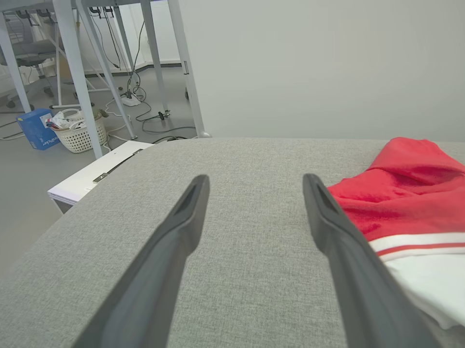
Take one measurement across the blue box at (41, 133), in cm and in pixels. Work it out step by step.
Real size ≈ 21.2 cm
Edges: (32, 111), (47, 147)
Apparent size = √((47 - 32)² + (147 - 111)²) = 39 px
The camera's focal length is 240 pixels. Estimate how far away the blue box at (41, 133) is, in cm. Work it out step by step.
Distance from the camera = focal length · real size / apparent size = 240 · 21.2 / 39 = 130.5 cm
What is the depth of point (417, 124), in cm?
56.3
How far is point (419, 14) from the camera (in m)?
0.447
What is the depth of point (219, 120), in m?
0.708
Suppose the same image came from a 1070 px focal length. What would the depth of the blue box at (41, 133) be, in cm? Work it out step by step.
Distance from the camera = focal length · real size / apparent size = 1070 · 21.2 / 39 = 581.6 cm
